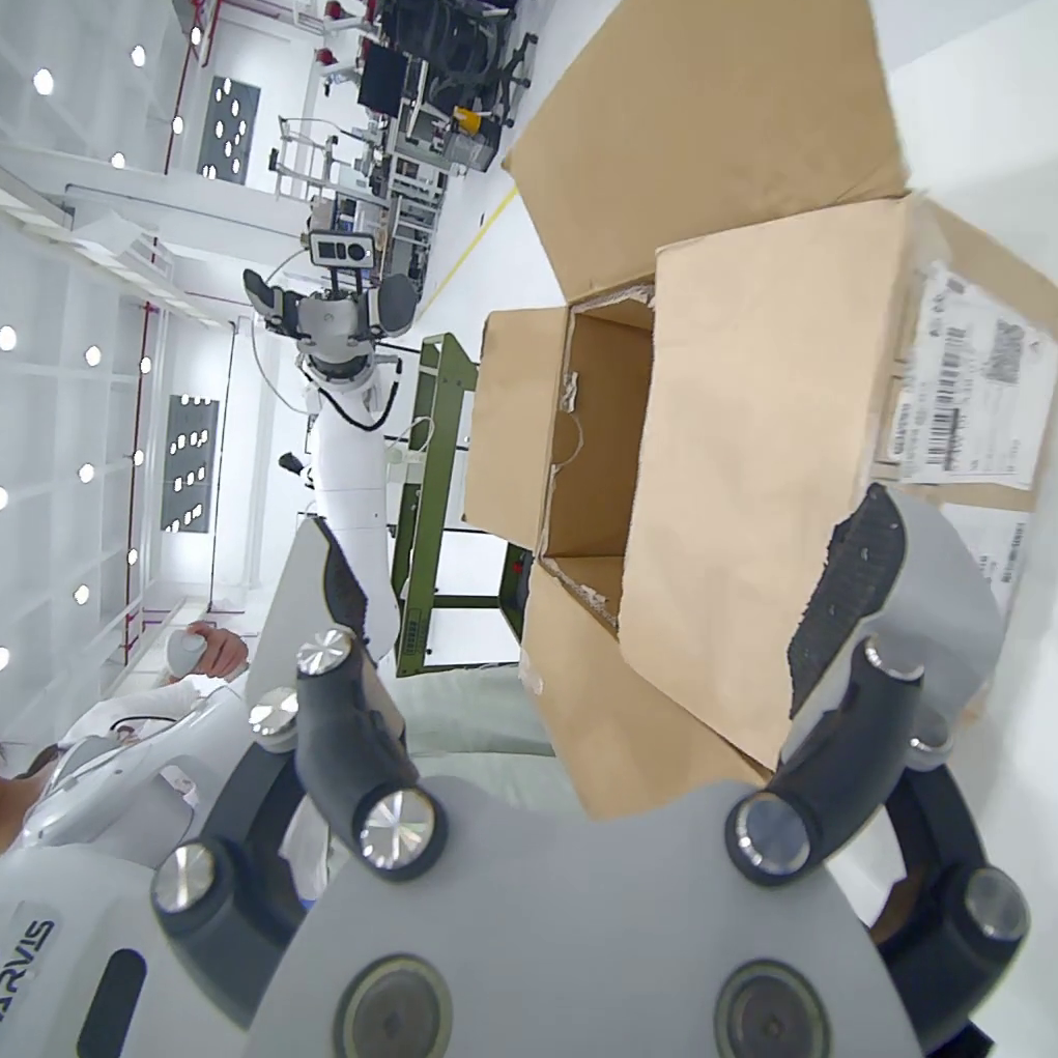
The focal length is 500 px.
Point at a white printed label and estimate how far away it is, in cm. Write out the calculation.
Position in the image: (978, 383)
Opposite edges: (955, 482), (998, 303)
Size in pixels = sqrt((998 - 955)^2 + (482 - 303)^2) = 184 px
Real size: about 7.7 cm
Distance from the camera = focal length * real size / size in pixels = 500 * 7.7 / 184 = 20.9 cm
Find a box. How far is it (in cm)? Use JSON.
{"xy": [743, 356], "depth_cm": 23.2}
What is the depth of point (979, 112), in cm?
28.3
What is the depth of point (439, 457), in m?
0.927
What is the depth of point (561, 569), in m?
0.428
